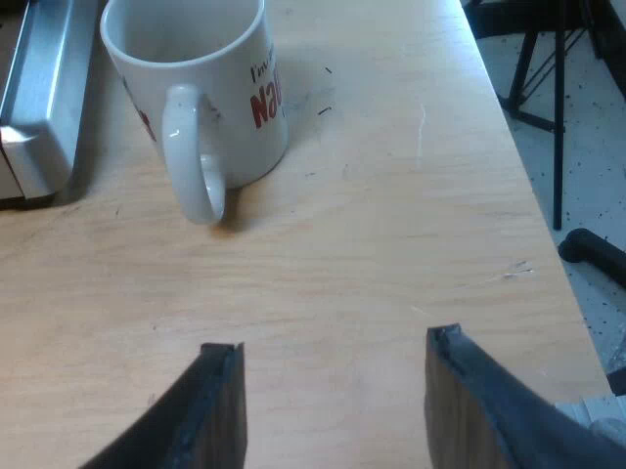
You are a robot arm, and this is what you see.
point (141,94) / the mug at (236,117) distance (cm) ... 5
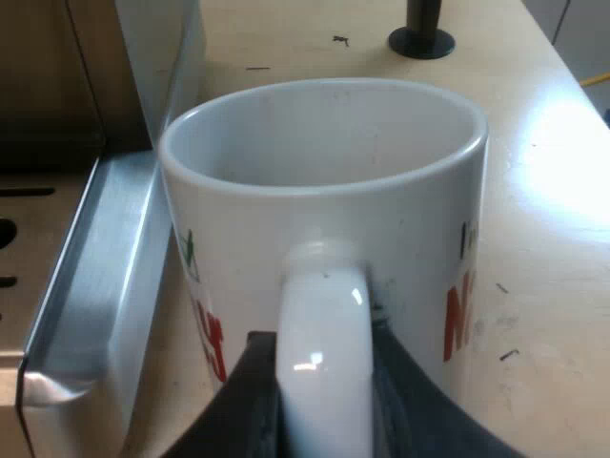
the slotted steel drip tray at (30,253) / the white ceramic mug at (324,172) distance (cm) ... 11
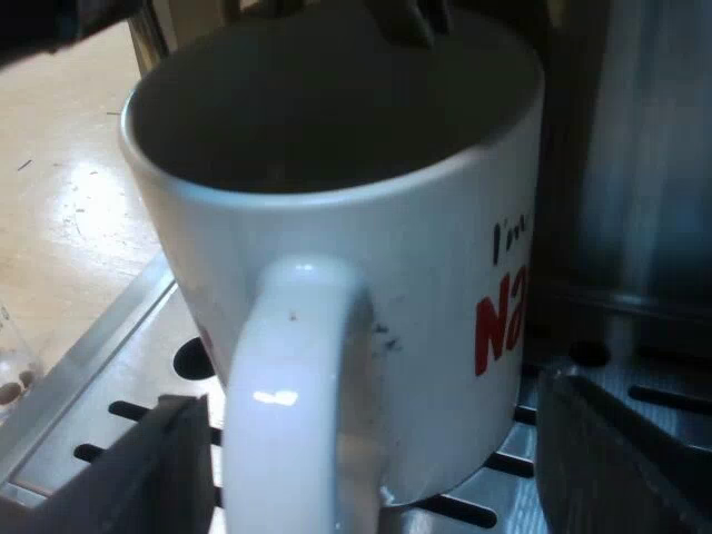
the mug at (423,256) / point (481,277) distance (cm) ... 2
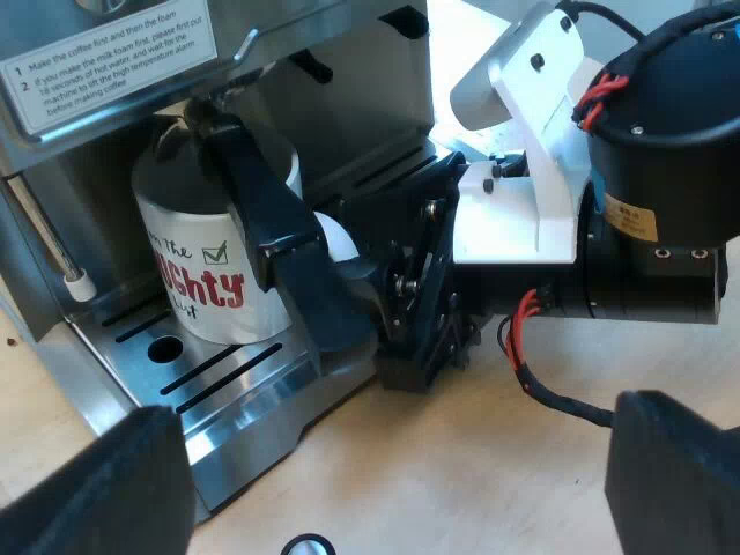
point (689,41) / the tabletop at (498,497) distance (cm) ... 25
